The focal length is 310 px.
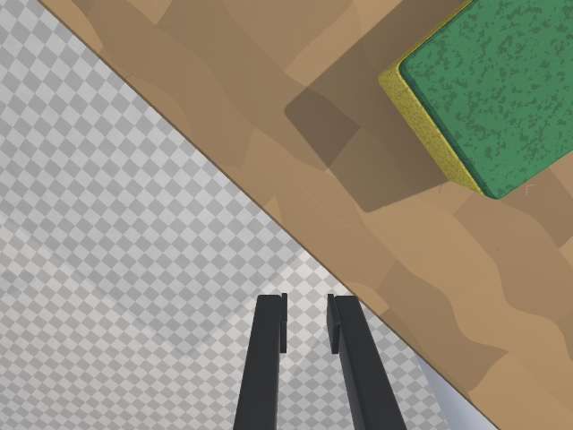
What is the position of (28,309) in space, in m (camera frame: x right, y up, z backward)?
(-0.894, -0.327, -1.082)

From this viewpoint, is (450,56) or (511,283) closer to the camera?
(450,56)

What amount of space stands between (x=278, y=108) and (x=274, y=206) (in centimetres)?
4.7

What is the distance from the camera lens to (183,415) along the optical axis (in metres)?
1.19

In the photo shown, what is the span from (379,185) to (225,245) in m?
0.86

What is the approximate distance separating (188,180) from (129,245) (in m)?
0.30

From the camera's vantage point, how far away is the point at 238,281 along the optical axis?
3.311 ft

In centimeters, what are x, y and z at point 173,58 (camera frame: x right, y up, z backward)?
(-5.1, 7.0, -13.9)

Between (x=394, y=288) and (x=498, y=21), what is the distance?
12.2cm

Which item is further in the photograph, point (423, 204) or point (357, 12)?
point (423, 204)

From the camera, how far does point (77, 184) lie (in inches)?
36.92

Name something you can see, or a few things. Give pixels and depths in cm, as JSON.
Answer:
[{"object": "sponge", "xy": [491, 91], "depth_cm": 10.3}]

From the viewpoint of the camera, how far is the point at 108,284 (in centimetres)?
103.6

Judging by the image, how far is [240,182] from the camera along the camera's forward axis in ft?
0.51

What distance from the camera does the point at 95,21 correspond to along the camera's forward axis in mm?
137

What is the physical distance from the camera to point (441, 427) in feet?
3.77

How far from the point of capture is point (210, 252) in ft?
3.22

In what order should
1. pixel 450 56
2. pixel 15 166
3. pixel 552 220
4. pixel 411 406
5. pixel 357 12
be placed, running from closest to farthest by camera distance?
pixel 450 56, pixel 357 12, pixel 552 220, pixel 15 166, pixel 411 406
